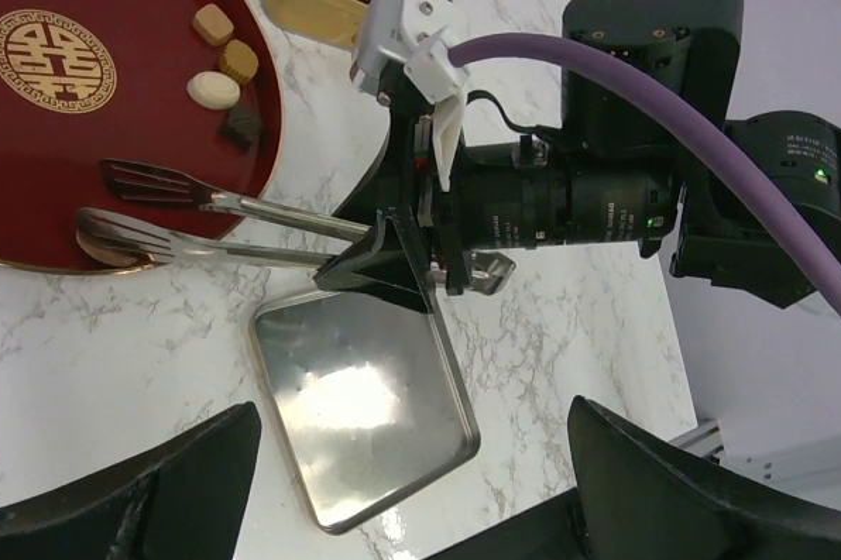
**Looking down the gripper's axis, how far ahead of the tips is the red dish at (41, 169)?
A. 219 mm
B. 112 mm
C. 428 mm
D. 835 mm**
A

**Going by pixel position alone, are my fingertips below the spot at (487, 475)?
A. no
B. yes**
A

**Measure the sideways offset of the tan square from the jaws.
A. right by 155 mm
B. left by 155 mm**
B

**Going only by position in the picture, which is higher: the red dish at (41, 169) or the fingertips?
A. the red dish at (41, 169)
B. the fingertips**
A

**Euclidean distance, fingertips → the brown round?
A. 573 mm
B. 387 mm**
B

